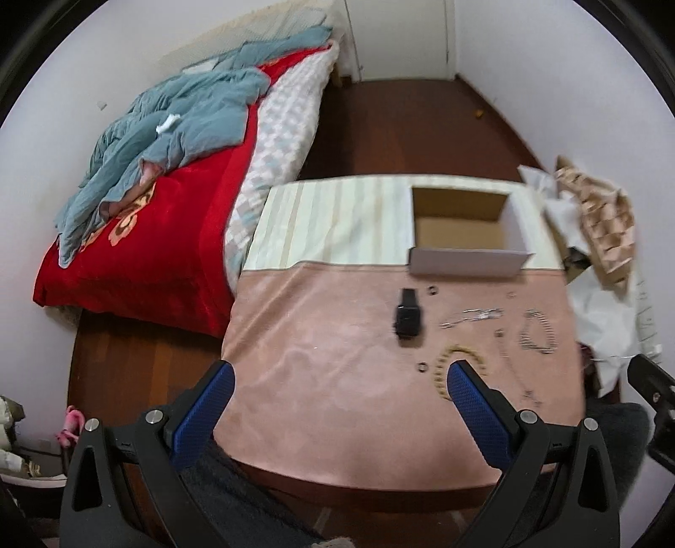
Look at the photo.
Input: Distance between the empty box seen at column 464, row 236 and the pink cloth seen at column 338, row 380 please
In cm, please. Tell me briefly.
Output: Roughly 30.2 cm.
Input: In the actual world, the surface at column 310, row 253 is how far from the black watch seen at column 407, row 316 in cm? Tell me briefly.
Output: roughly 19.4 cm
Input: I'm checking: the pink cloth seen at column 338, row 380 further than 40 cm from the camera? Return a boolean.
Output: false
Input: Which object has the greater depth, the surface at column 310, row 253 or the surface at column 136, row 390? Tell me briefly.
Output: The more distant is the surface at column 136, row 390.
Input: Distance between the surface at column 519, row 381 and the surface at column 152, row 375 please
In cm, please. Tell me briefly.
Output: Estimated: 121.5 cm.
